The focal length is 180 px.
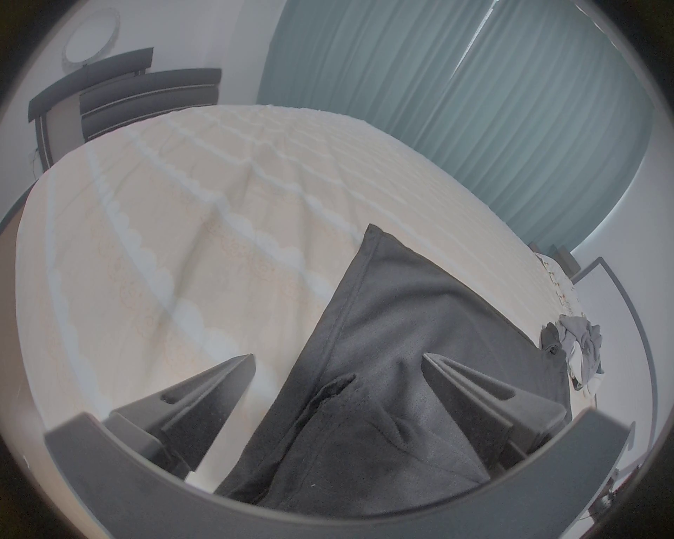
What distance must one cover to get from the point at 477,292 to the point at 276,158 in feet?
1.11

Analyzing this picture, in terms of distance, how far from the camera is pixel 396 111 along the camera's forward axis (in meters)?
1.05

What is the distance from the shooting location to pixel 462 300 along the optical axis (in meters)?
0.18

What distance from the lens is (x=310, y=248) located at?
0.15 m

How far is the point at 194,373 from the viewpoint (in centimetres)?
7.2

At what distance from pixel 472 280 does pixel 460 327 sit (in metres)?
0.11

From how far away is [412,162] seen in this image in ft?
1.87

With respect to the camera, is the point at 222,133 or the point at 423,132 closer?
the point at 222,133

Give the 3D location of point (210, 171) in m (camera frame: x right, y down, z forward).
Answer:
(-0.140, -0.110, 0.163)

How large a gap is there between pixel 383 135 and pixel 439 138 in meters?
0.66

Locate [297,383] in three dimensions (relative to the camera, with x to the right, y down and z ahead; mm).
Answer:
(-21, 61, 87)

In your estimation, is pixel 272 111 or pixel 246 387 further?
pixel 272 111

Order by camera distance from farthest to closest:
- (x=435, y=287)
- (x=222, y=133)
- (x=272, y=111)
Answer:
(x=272, y=111) > (x=222, y=133) > (x=435, y=287)

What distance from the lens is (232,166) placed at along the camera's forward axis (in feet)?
0.59

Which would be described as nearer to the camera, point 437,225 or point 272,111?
point 437,225

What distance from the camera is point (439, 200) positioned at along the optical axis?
39.0 cm

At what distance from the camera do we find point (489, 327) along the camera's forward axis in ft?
0.56

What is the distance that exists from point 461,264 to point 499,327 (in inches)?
4.16

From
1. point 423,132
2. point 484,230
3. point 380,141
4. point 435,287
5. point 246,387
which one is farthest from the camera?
point 423,132

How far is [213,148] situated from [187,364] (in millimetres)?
268

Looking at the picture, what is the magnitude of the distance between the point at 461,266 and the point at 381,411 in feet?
0.77

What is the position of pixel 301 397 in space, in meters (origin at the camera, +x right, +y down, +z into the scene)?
(-0.018, 0.066, 0.081)

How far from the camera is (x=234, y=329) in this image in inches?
3.69
